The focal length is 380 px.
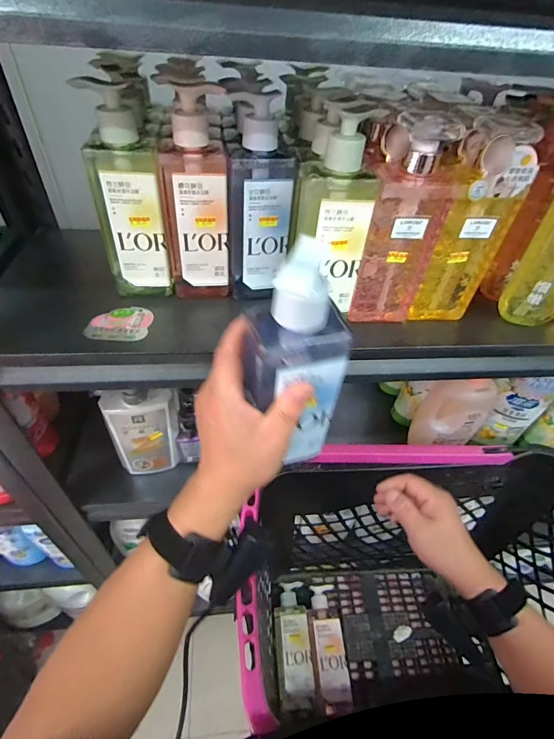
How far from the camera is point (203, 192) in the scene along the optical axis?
404mm

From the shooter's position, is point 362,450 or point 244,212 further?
point 362,450

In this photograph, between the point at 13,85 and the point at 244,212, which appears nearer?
the point at 244,212

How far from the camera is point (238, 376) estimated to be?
29.0 centimetres

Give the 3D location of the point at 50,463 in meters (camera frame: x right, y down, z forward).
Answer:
(-0.419, 0.174, 0.709)

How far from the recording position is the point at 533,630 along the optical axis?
379mm

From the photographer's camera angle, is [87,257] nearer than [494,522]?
Yes

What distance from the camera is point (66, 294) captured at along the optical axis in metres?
0.642

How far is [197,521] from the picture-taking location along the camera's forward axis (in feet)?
0.995

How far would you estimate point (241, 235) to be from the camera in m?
0.440

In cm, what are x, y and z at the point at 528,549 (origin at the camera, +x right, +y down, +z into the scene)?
(48.6, 34.7, 74.1)

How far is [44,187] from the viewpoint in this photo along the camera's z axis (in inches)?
21.94

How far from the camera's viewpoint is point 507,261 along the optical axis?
51.8 centimetres

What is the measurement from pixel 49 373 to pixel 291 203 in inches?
12.93

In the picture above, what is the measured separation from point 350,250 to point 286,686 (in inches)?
32.81

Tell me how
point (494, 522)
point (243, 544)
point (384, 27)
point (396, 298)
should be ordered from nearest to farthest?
point (384, 27), point (243, 544), point (396, 298), point (494, 522)

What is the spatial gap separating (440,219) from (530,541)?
2.178 feet

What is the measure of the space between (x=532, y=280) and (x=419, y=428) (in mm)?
339

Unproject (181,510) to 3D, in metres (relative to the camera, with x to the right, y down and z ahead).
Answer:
(-0.077, 0.114, 0.311)

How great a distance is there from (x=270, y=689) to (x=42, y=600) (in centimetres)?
77.3

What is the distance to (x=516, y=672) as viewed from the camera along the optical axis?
38.1cm

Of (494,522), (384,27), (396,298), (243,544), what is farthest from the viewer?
(494,522)

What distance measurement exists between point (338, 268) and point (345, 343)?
0.181 m
